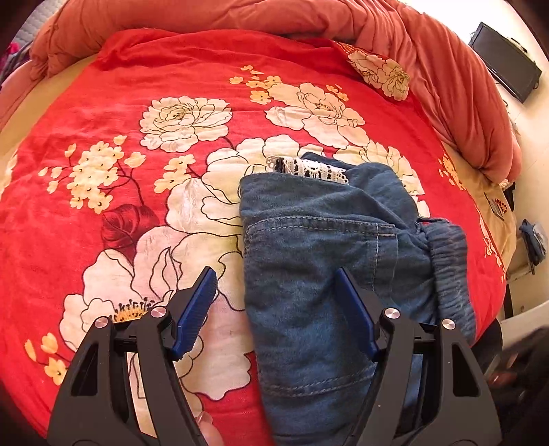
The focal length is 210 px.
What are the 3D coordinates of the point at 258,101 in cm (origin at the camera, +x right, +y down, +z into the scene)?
(-2.0, -15.5, 24.9)

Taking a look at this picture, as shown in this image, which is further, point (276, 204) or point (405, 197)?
point (405, 197)

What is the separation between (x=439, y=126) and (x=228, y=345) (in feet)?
2.183

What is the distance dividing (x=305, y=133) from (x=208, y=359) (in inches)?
9.45

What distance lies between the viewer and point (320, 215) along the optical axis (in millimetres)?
120

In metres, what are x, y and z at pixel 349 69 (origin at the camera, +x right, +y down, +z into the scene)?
(0.173, -0.339, 0.369)

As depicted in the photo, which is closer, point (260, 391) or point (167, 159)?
point (260, 391)

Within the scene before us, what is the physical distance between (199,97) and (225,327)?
0.262 metres

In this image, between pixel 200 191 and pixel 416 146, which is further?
pixel 416 146

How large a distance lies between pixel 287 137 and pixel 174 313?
0.673 feet

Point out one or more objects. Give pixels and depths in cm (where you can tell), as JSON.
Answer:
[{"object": "orange quilt", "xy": [456, 79]}, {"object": "red floral bedspread", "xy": [103, 113]}, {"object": "elastic waistband", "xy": [450, 261], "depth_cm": 12.1}, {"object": "white lace hem", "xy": [309, 170]}, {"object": "pants", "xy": [319, 247], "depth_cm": 11.4}]

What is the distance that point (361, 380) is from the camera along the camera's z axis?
0.285 feet

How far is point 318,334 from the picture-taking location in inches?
3.84

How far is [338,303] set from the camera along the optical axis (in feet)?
0.351

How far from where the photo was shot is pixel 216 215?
0.512 ft

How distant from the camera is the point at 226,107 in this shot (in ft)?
0.754

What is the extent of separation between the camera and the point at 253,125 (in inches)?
8.74

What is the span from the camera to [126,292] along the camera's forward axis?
4.26 inches
